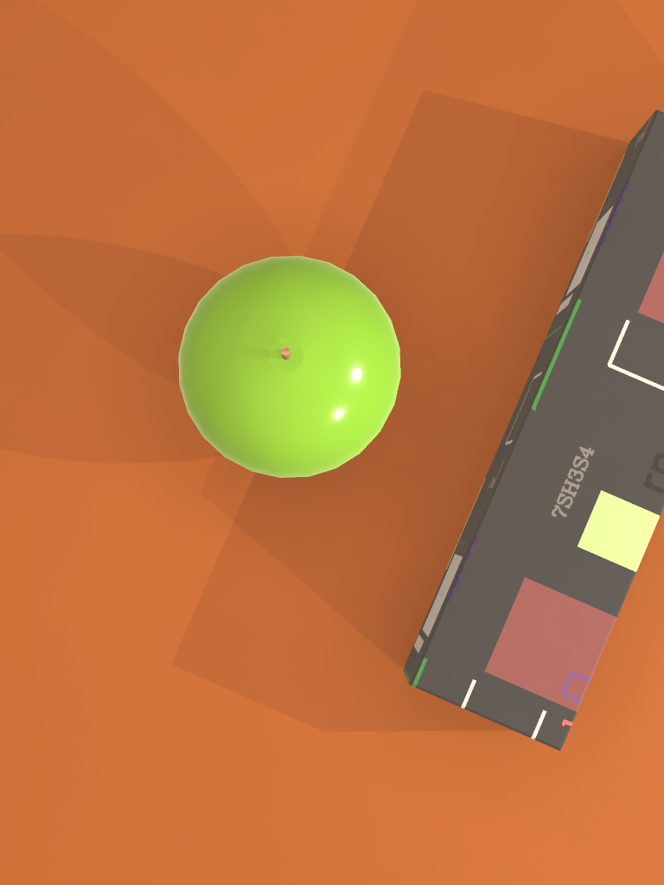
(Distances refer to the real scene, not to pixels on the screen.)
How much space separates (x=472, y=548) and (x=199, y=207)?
14.6 cm

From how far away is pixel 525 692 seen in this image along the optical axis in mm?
380

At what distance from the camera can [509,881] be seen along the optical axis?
16.28 inches

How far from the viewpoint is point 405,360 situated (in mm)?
422

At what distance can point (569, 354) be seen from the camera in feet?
1.265

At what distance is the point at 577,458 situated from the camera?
38.4 cm

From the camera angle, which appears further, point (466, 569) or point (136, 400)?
point (136, 400)

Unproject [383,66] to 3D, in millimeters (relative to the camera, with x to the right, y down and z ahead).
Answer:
(17, -125, 427)

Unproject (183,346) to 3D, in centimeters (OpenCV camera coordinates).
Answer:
(-4.4, -2.8, 37.8)

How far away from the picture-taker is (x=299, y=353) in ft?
1.179

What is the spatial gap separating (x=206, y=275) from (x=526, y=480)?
127 millimetres

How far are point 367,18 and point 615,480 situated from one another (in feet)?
0.576

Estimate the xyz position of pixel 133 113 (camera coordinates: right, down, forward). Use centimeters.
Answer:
(-6.6, -11.0, 42.6)

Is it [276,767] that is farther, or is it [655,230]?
[276,767]

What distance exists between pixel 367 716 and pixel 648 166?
0.639 feet

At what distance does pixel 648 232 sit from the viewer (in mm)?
388

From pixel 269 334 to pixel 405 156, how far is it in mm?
101

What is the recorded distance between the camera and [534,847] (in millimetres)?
414

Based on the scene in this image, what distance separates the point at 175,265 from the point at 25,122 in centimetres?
7.0

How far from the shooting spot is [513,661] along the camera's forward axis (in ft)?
1.250

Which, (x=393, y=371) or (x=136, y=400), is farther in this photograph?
(x=136, y=400)
